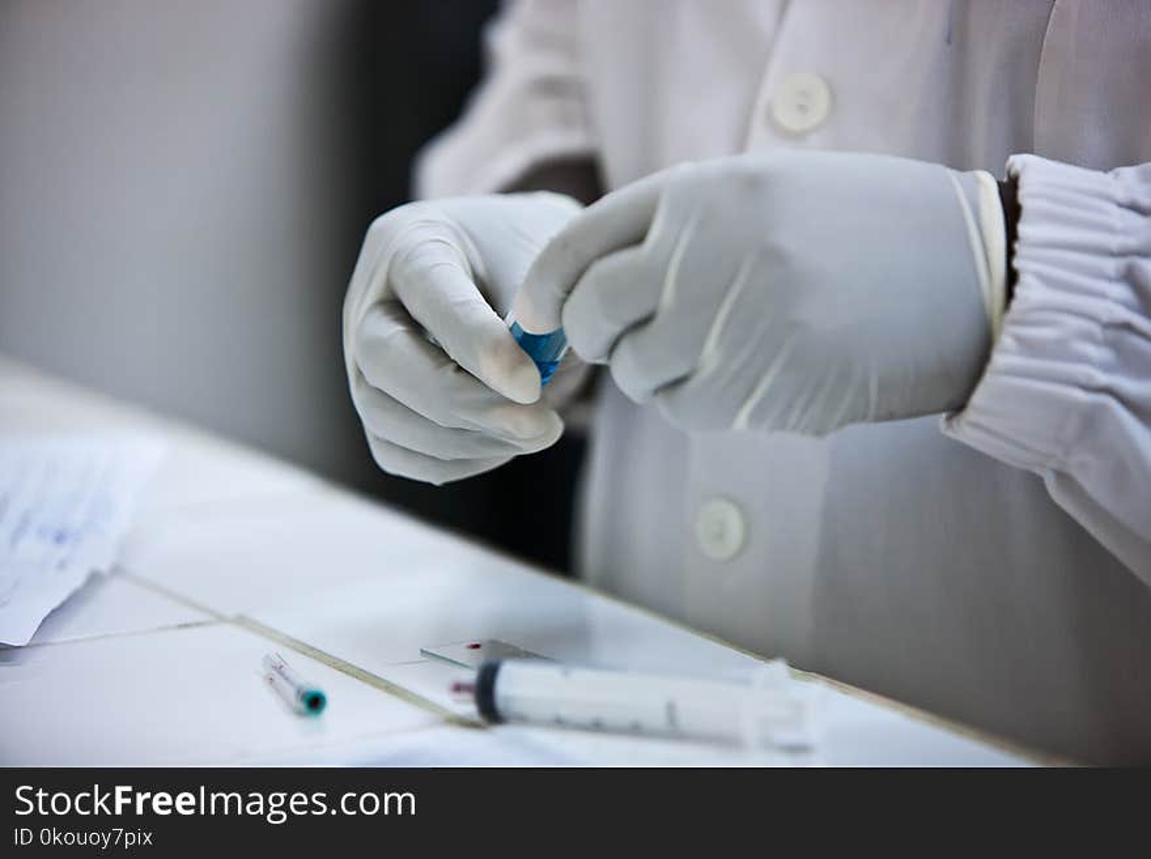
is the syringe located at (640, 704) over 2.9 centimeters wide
No

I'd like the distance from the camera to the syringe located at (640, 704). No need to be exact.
About 47 centimeters

